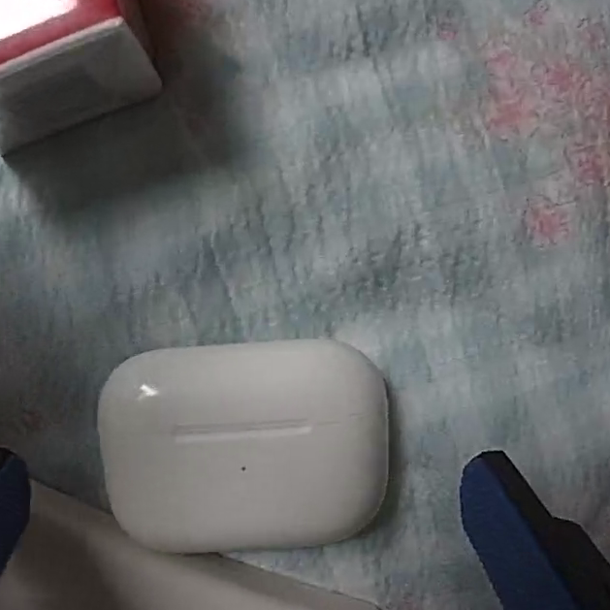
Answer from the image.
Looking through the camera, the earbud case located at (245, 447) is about 4.8 inches away.
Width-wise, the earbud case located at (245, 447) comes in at 2.5 inches.
